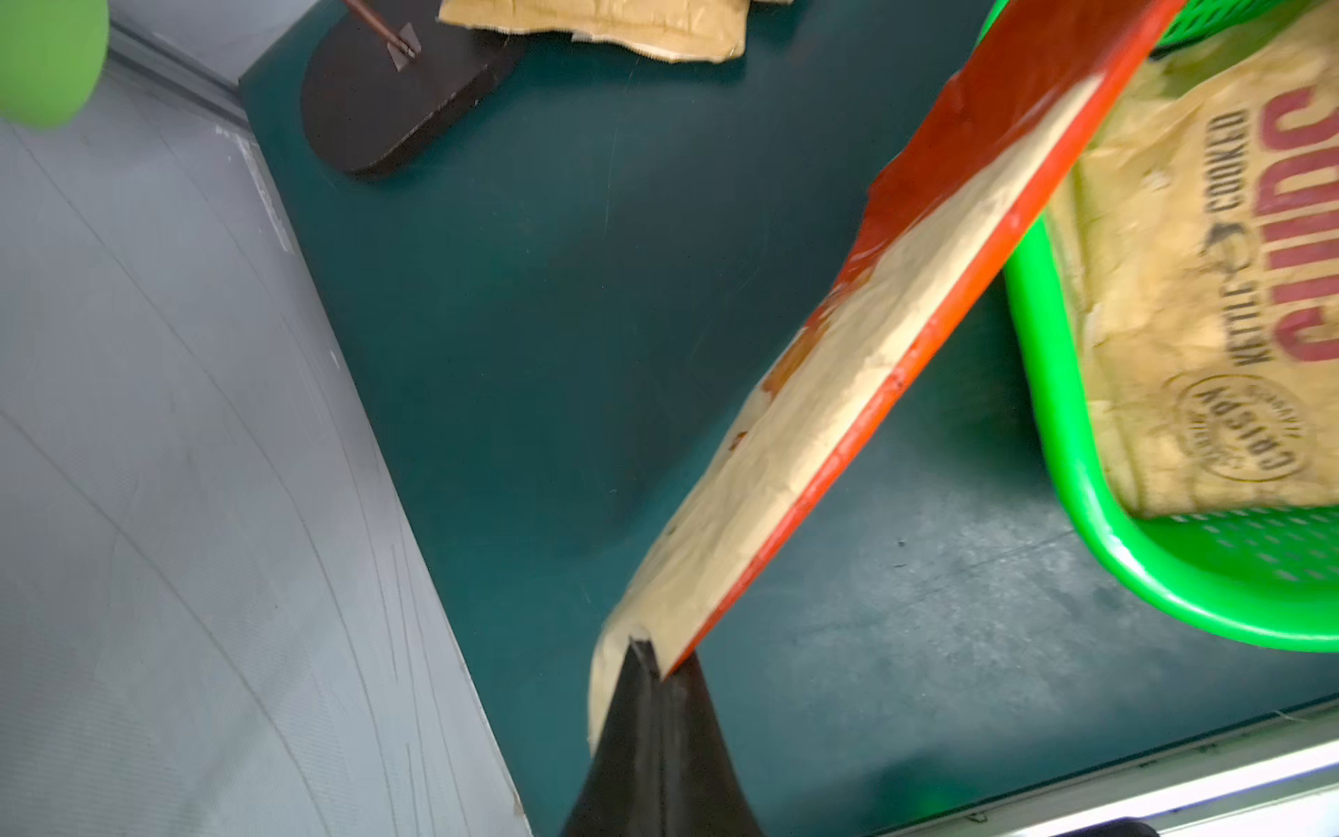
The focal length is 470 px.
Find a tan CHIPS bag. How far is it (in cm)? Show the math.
Pixel: (1201, 199)
Edge pixels: (1194, 47), (1194, 510)
Size in the image = 510 - 47 = 463 px
Actual size ~ 19.0 cm
Depth = focal length * actual size / size in the image = 470 * 19.0 / 463 = 19.3 cm
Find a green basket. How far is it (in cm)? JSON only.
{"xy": [1201, 550], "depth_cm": 19.9}
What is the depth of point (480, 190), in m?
0.348
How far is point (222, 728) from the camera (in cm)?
25.3
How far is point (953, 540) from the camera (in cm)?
27.0
